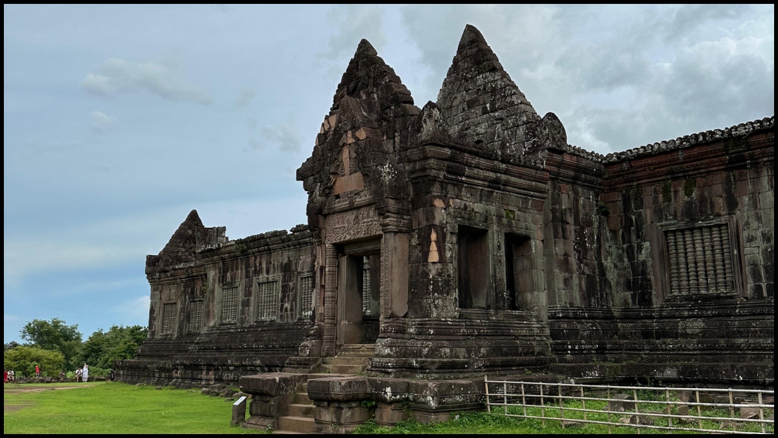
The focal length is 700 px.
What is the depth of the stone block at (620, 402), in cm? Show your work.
Endpoints: (609, 402), (634, 403)
Real size ≈ 35.9 cm
Size in the image = √((634 − 609)² + (403 − 402)²) = 25 px
Depth = focal length × real size / size in the image = 700 × 35.9 / 25 = 1005.2 cm
